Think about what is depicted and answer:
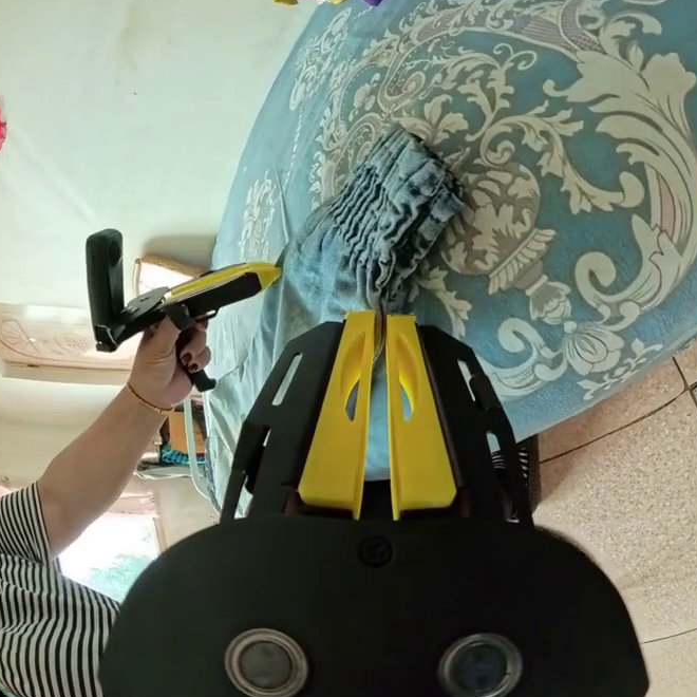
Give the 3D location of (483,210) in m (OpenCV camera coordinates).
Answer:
(0.087, -0.089, 0.166)

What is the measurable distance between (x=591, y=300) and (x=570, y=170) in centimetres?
7.3

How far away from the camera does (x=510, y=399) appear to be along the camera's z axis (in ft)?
0.57

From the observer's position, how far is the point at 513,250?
0.15 m

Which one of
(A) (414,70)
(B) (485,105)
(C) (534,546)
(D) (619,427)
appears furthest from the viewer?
(D) (619,427)

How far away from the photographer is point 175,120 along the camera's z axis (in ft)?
2.21

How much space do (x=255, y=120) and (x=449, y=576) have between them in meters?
1.10

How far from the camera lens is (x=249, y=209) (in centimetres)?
67.3

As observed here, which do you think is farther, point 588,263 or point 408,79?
point 408,79

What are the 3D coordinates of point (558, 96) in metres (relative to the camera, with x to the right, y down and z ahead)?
(0.124, -0.151, 0.107)

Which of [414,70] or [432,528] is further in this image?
[414,70]

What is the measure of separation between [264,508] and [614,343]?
18.1 centimetres

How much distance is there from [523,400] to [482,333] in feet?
0.18

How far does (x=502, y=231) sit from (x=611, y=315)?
8.2 cm

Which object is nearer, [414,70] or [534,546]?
[534,546]

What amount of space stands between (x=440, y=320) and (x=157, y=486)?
144.62 inches

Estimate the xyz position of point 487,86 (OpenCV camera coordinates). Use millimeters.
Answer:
(100, -195, 150)

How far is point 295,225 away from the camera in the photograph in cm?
41.3

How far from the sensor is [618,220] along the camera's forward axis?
9.6cm

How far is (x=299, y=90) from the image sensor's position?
1.580ft

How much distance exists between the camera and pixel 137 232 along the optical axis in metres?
1.02

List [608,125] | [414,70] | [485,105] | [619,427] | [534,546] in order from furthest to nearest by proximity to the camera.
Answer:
[619,427]
[414,70]
[485,105]
[608,125]
[534,546]

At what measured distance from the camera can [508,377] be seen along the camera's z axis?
0.17 m
